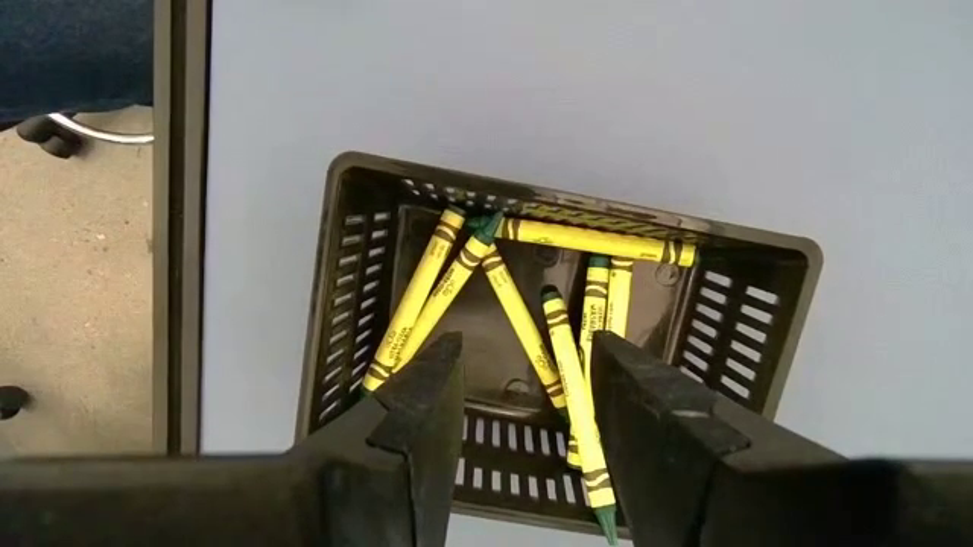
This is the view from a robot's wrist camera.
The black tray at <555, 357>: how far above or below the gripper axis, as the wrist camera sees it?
5.2cm down
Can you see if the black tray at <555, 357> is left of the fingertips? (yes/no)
no
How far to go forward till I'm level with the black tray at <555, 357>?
8.9cm
